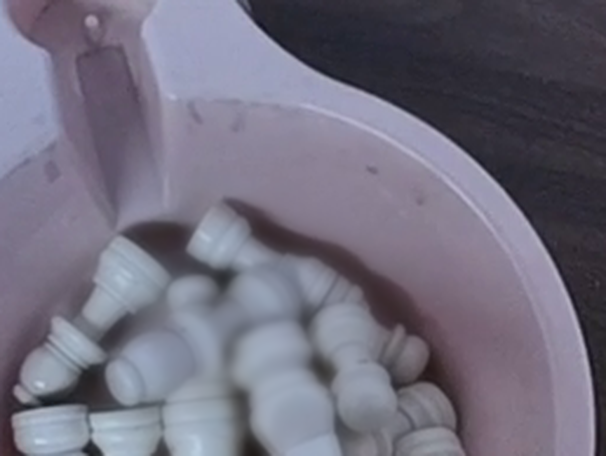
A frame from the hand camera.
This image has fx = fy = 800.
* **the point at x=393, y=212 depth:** 0.160 metres
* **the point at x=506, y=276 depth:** 0.149 metres
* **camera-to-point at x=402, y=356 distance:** 0.166 metres
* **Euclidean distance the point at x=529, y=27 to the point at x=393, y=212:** 0.099 metres
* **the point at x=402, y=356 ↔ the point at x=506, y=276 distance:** 0.030 metres
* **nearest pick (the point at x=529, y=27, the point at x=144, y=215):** The point at x=144, y=215
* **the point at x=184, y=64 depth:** 0.153 metres
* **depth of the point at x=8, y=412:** 0.159 metres
